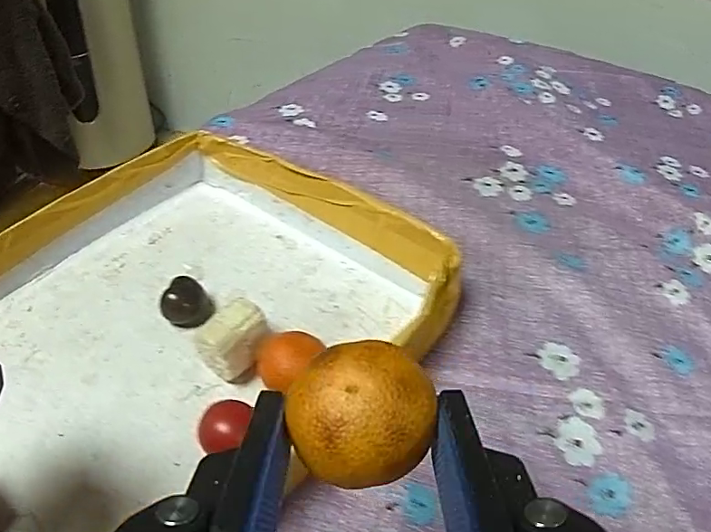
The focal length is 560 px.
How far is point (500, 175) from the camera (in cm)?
40.4
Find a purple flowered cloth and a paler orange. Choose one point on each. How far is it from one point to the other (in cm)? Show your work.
Purple flowered cloth: pixel (636, 306), depth ≈ 28.9 cm
Paler orange: pixel (361, 428), depth ≈ 9.7 cm
Gap across the image ≈ 15.9 cm
Depth gap = 28.9 - 9.7 = 19.2 cm
Straight-line distance = √(gap across the image² + depth gap²) = √(15.9² + 19.2²) = 24.9 cm
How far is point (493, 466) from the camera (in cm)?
8.6
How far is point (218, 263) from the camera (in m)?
0.321
